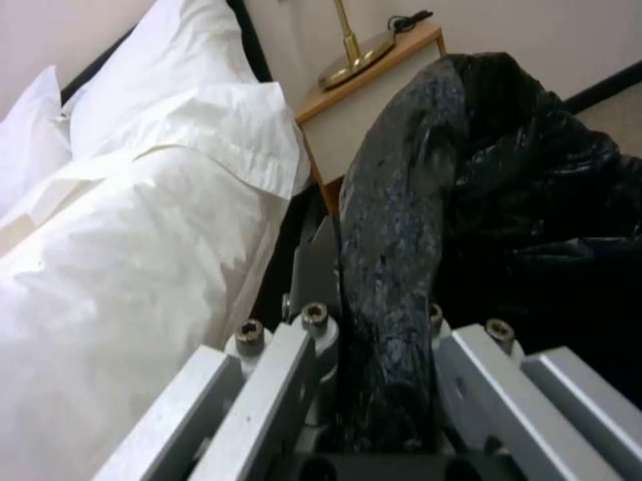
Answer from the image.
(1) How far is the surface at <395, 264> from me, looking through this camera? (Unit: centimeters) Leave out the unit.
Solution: 10.1
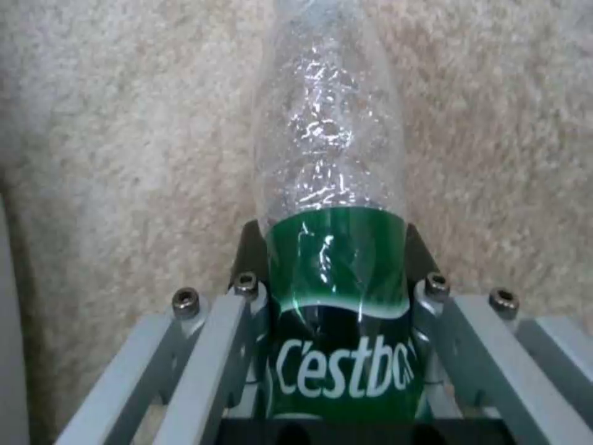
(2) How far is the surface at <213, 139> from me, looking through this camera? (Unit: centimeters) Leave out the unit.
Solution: 15.4
